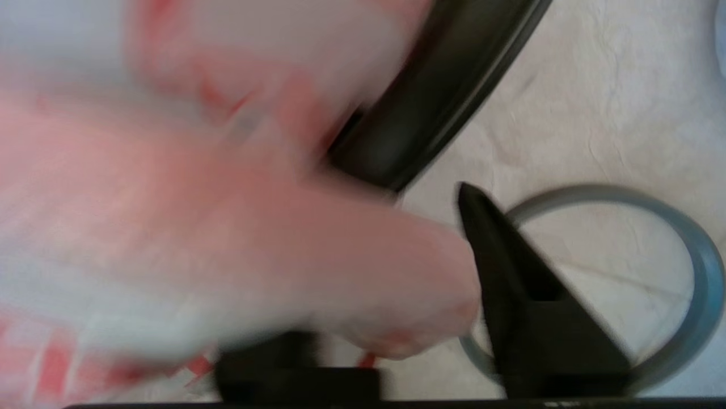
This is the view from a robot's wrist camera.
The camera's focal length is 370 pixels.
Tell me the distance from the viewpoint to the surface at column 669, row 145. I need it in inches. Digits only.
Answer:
12.5
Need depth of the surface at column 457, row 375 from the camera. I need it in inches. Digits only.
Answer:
16.9
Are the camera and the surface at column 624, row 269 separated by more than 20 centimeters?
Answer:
Yes
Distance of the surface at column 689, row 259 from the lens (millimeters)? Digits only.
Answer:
349
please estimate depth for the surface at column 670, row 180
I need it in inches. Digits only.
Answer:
12.8
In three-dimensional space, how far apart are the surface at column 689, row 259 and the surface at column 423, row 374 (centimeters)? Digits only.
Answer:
30.0
